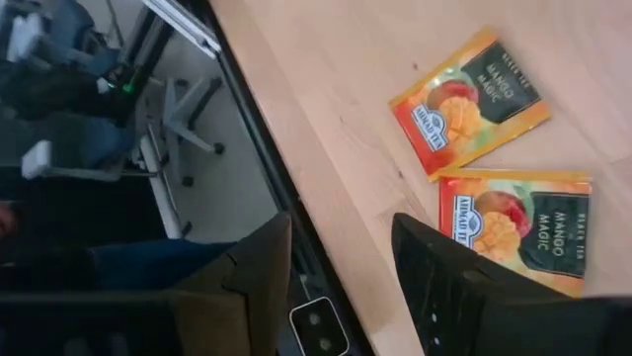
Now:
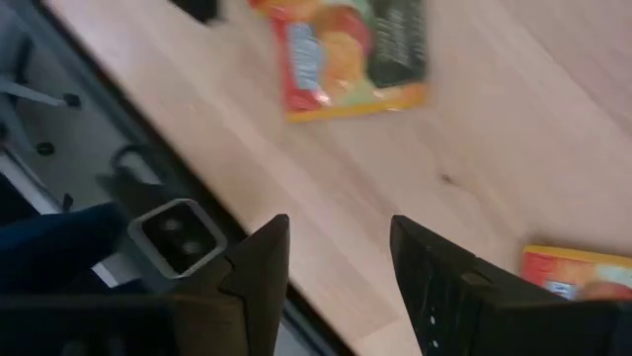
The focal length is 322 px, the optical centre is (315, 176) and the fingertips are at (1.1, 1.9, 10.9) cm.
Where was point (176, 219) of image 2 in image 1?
[316, 314]
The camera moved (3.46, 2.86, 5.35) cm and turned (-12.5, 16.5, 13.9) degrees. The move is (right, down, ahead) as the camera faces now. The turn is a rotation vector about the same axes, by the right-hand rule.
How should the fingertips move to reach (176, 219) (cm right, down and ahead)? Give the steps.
Same point in image 1: (316, 314)
Lens distortion: small
Corrected for the turn = (316, 314) rotated by (12.5, -16.5, -13.9) degrees = (249, 247)
Shift in x = 249 − 176 = 73 px
Pixels from centre = 249 − 315 = -66 px
Depth = (focal length × move right − pixels from centre × move ahead) / shift = (322 × 3.46 − (-66) × 5.35) / 73 = (1114.12 − (-353.1)) / 73 = 1467.22 / 73 = 20.1 cm
Right of the camera = (x − centre x) × depth / focal length = (176 − 315) × 20.1 / 322 = -8.7 cm
Down from the camera = (y − centre y) × depth / focal length = (219 − 176) × 20.1 / 322 = 2.7 cm
From the fingertips = (right, down, depth) − fingertips = (-8.7, 2.7, 20.1) − (1.1, 1.9, 10.9) = (-9.8, 0.8, 9.2) cm
Is that point where the fingertips would close? no
